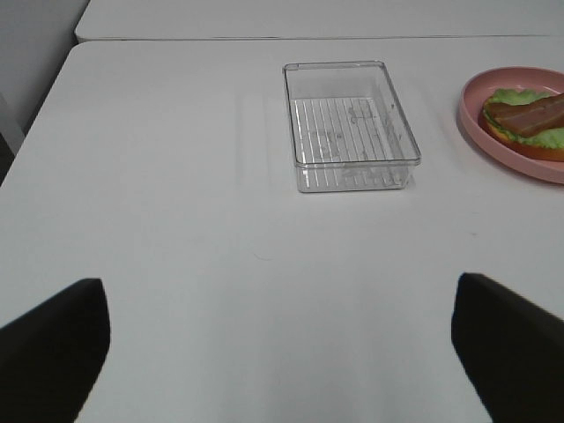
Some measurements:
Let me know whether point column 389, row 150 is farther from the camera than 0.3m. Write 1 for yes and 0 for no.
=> 1
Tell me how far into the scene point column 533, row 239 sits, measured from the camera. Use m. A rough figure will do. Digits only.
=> 0.44
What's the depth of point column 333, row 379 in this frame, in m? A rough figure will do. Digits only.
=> 0.35
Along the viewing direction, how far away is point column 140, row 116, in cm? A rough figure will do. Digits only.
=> 56
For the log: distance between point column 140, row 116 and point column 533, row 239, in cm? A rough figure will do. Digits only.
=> 47
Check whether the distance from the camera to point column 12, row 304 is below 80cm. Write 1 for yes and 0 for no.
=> 1
